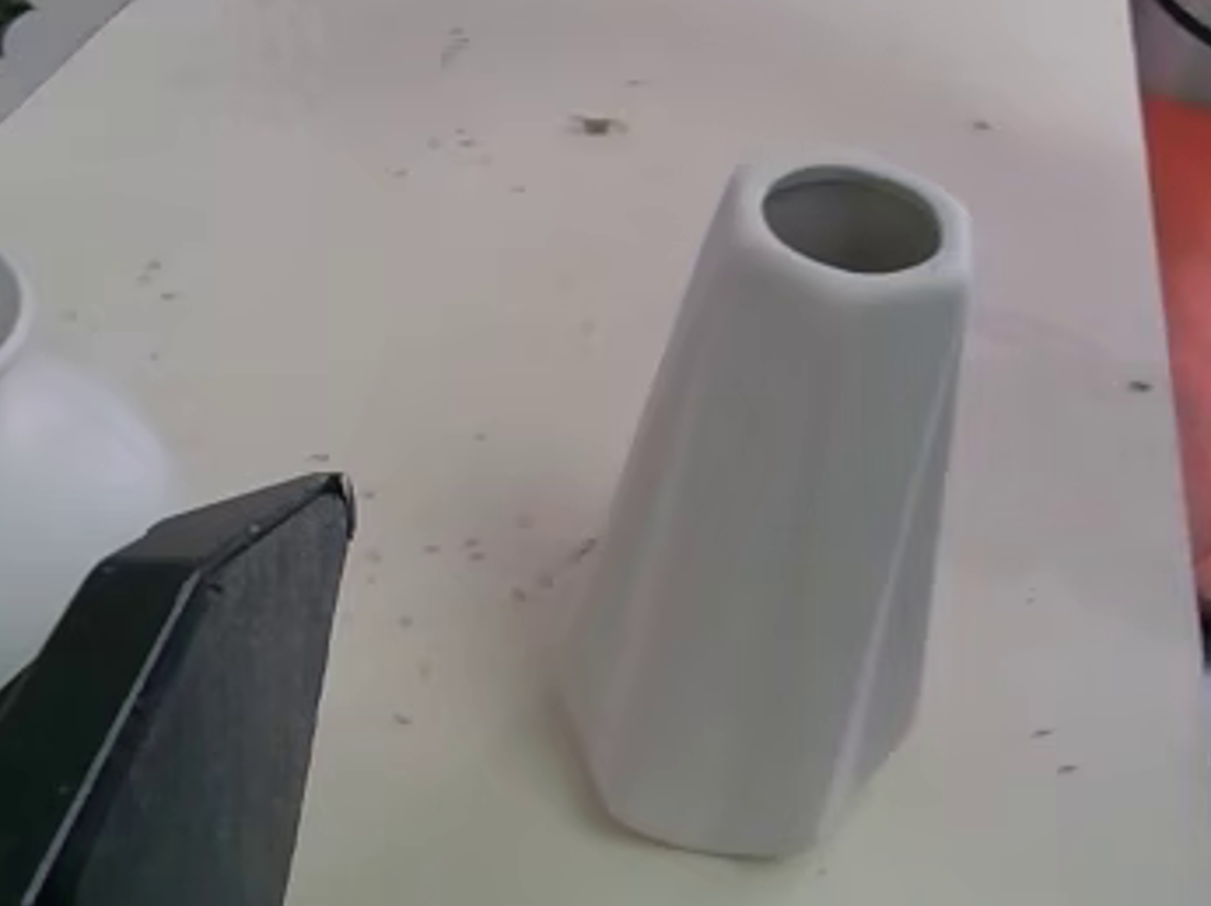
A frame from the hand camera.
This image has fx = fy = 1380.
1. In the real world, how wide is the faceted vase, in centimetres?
5.7 cm
